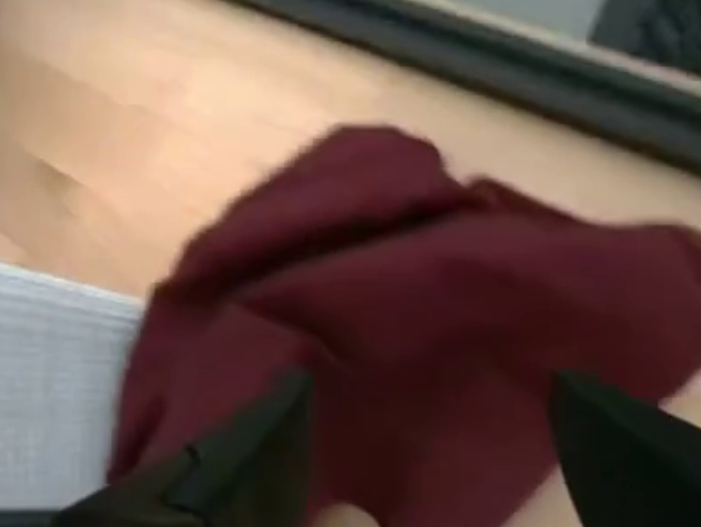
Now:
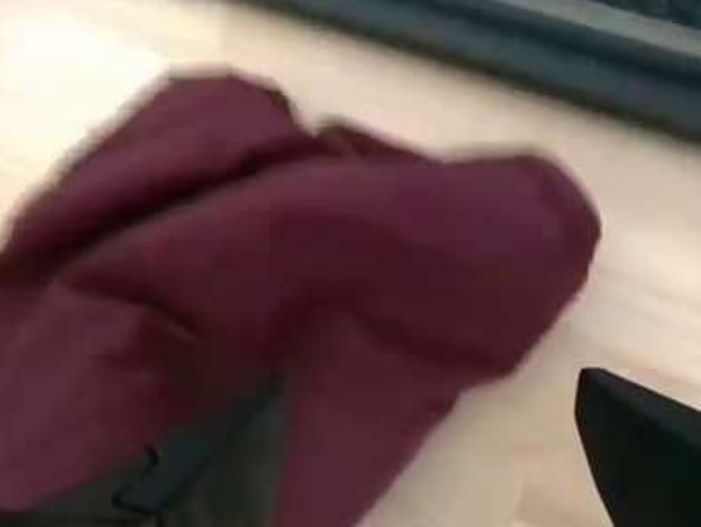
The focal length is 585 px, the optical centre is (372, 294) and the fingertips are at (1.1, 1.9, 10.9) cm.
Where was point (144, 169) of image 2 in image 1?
[313, 209]
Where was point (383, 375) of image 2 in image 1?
[518, 413]
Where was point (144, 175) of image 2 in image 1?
[313, 214]
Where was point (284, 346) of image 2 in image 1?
[429, 377]
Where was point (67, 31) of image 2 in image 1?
[241, 79]
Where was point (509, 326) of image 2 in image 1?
[643, 381]
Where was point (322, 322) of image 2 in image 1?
[466, 360]
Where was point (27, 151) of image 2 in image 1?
[201, 183]
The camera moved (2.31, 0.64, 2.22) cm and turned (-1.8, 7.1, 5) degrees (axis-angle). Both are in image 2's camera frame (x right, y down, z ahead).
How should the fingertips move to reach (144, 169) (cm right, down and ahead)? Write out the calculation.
Match in image 1: (313, 209)
Lens distortion: small
Corrected for the turn = (313, 209) rotated by (1.8, -7.1, -5) degrees = (230, 197)
Parallax in x = 230 - 144 = 86 px
Pixels from centre = 230 - 372 = -142 px
Depth = (focal length * move right - pixels from centre * move ahead) / parallax = (585 * 2.31 - (-142) * 2.22) / 86 = (1351.35 - (-315.24)) / 86 = 1666.59 / 86 = 19.4 cm
Right of the camera = (x - centre x) * depth / focal length = (144 - 372) * 19.4 / 585 = -7.6 cm
Down from the camera = (y - centre y) * depth / focal length = (169 - 294) * 19.4 / 585 = -4.1 cm
Offset = (right, down, depth) - fingertips = (-7.6, -4.1, 19.4) - (1.1, 1.9, 10.9) = (-8.7, -6.0, 8.5) cm
Between the fingers? no
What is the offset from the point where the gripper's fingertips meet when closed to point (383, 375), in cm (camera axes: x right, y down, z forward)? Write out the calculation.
Match in image 1: (518, 413)
Lens distortion: small
Corrected for the turn = (518, 413) rotated by (1.8, -7.1, -5) degrees = (451, 382)
Parallax in x = 451 - 383 = 68 px
Pixels from centre = 451 - 372 = 79 px
Depth = (focal length * move right - pixels from centre * move ahead) / parallax = (585 * 2.31 - 79 * 2.22) / 68 = (1351.35 - 175.38) / 68 = 1175.97 / 68 = 17.3 cm
Right of the camera = (x - centre x) * depth / focal length = (383 - 372) * 17.3 / 585 = 0.3 cm
Down from the camera = (y - centre y) * depth / focal length = (375 - 294) * 17.3 / 585 = 2.4 cm
Offset = (right, down, depth) - fingertips = (0.3, 2.4, 17.3) - (1.1, 1.9, 10.9) = (-0.8, 0.5, 6.4) cm
Between the fingers? no
